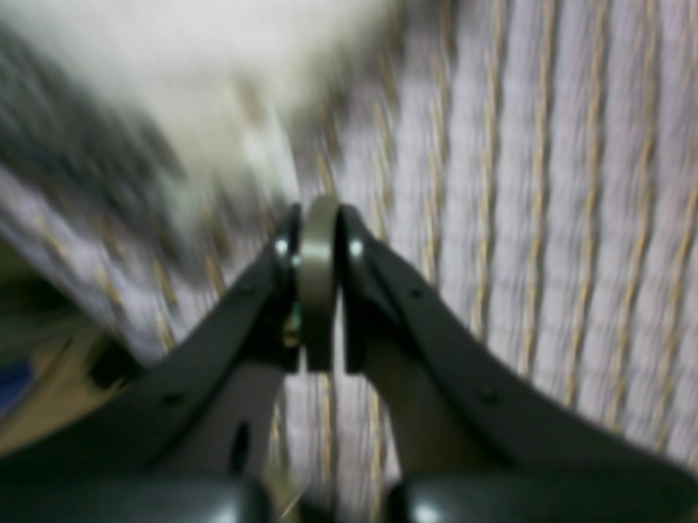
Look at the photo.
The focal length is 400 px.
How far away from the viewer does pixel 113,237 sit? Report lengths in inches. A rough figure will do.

8in.

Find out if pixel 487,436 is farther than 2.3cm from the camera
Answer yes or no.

Yes.

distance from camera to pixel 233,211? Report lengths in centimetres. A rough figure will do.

It's roughly 20cm from the lens.

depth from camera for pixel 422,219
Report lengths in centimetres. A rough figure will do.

21cm.

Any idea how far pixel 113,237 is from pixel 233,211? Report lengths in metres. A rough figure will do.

approx 0.06m

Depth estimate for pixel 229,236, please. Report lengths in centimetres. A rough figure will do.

It's 20cm away.

